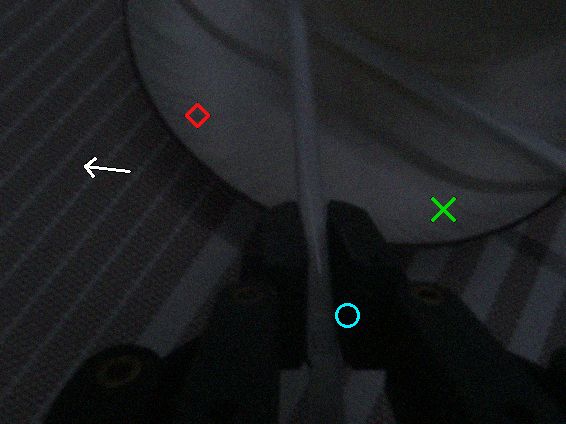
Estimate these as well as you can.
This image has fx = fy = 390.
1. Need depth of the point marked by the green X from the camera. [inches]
5.4 inches.
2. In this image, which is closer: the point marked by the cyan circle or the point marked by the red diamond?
The point marked by the cyan circle.
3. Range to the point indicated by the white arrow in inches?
5.6 inches.
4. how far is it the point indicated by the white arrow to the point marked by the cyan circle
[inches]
4.5 inches.
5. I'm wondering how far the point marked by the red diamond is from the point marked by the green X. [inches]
3.7 inches.
